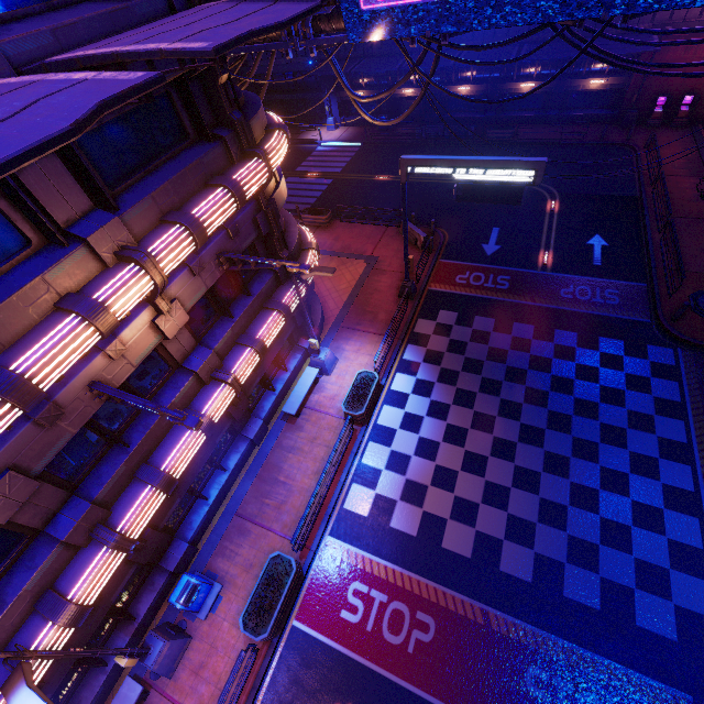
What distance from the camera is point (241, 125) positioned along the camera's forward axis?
33.6 feet

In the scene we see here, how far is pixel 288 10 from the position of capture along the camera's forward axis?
5527 millimetres

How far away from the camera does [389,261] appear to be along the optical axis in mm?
21656

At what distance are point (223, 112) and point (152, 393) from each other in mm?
8253

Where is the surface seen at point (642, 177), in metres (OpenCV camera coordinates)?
(19.22, -11.52, 23.25)

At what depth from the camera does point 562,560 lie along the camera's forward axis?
11.1m

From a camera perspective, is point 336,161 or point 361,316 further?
point 336,161

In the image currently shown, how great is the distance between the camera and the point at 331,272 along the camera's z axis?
11.8m

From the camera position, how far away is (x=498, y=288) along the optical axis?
750 inches

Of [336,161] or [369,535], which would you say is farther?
[336,161]

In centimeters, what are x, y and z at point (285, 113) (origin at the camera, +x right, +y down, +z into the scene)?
(-740, -2647, 3912)

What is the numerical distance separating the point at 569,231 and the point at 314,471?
66.4ft

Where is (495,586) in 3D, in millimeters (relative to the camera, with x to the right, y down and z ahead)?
(4464, 7303, 10945)

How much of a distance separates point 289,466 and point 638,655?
11.9 m

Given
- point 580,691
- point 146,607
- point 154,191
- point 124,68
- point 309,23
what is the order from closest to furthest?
1. point 124,68
2. point 154,191
3. point 580,691
4. point 146,607
5. point 309,23

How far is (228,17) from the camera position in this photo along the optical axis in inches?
223

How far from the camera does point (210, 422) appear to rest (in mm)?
10703

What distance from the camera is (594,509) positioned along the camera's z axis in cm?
1186

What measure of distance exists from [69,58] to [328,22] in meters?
11.3

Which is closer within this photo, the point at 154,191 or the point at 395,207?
the point at 154,191

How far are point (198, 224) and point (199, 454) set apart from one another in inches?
295

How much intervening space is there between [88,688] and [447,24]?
2273cm

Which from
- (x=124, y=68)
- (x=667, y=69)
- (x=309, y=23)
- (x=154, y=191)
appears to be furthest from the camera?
(x=667, y=69)
